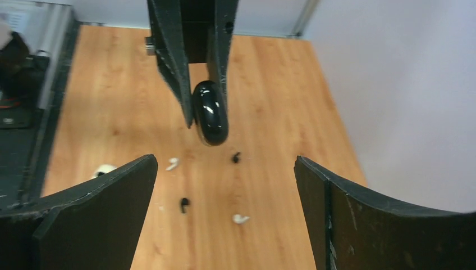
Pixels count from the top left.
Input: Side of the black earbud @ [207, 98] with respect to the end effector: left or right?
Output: Left, as far as I can tell.
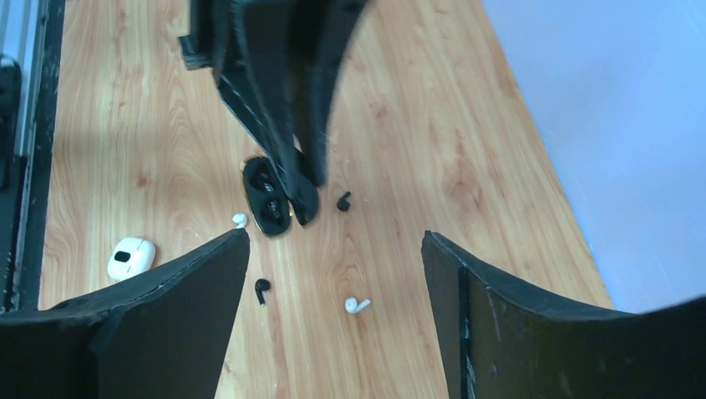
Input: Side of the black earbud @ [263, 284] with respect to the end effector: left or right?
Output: Left, as far as I can tell.
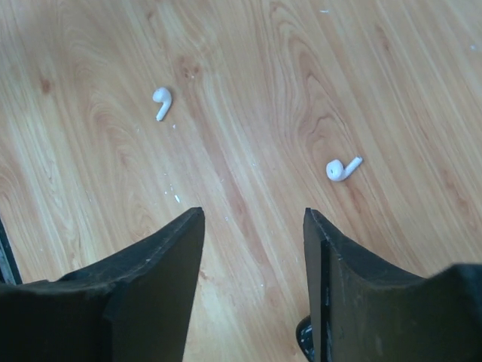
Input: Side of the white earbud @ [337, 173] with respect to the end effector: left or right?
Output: Right, as far as I can tell.
